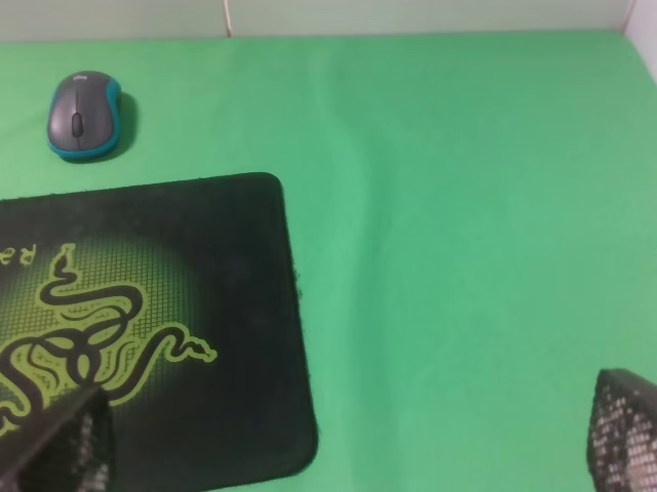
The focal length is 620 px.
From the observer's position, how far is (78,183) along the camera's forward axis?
507 mm

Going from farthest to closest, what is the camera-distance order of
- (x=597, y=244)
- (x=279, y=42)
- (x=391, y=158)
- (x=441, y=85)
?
(x=279, y=42)
(x=441, y=85)
(x=391, y=158)
(x=597, y=244)

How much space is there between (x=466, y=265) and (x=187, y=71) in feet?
1.104

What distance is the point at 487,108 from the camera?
0.570m

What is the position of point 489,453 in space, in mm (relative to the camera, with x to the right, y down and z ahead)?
(91, 119, 364)

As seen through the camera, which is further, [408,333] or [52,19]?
[52,19]

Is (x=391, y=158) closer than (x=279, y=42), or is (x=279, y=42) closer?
(x=391, y=158)

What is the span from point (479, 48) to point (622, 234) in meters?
0.256

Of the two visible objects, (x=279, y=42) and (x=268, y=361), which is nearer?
(x=268, y=361)

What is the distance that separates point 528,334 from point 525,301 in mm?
27

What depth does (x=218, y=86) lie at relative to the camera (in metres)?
0.590

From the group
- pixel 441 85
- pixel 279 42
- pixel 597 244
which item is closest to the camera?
pixel 597 244

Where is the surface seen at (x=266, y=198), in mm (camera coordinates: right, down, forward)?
(-51, -39, 495)

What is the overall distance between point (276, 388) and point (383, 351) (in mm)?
73

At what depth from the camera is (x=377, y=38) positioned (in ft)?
2.109

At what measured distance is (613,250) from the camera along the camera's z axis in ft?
1.517

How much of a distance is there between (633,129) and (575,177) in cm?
9.0

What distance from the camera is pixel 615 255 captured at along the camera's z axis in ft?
1.507

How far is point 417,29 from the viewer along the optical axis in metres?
0.645

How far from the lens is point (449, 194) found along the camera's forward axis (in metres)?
0.499

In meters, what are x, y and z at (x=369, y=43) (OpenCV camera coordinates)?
(0.039, -0.207, 0.637)

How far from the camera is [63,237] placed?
469mm

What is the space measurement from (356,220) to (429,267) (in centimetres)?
6.8
